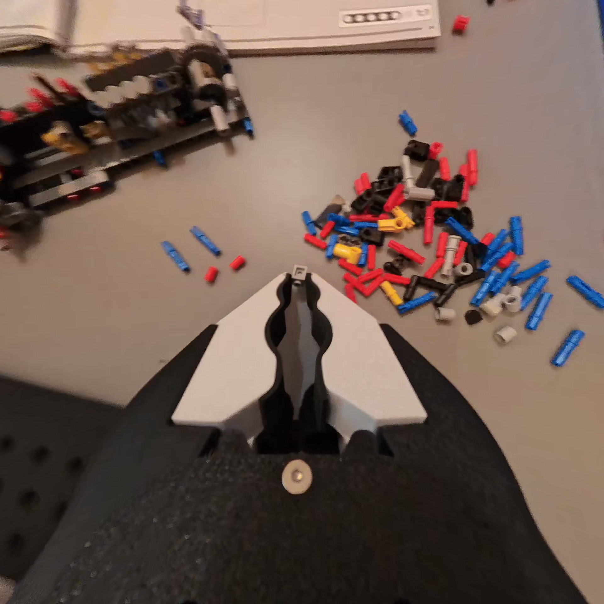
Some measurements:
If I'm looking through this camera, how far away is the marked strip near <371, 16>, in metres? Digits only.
0.176

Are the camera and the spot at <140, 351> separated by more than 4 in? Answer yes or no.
yes

